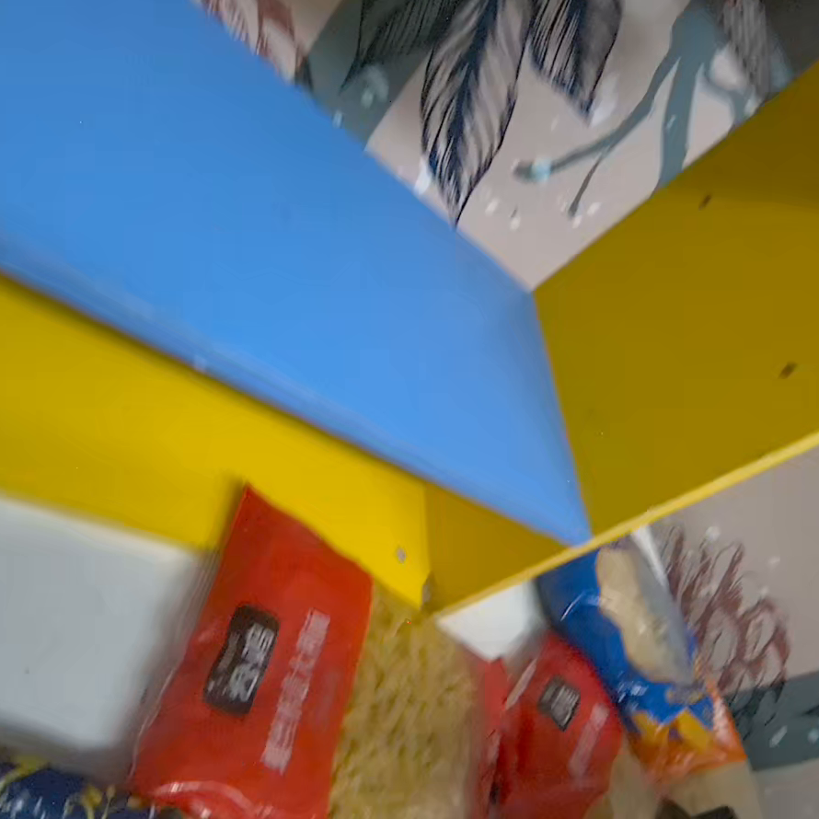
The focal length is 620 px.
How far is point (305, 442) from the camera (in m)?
0.42
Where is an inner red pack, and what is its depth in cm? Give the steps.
Location: (244, 732)
Edges: (190, 640), (348, 699)
Apparent size = √((348 - 190)² + (699 - 640)²) = 169 px
True size ≈ 8.3 cm
Distance = focal length · true size / apparent size = 620 · 8.3 / 169 = 30.4 cm
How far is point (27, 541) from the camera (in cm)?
28.6
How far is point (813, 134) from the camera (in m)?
0.34
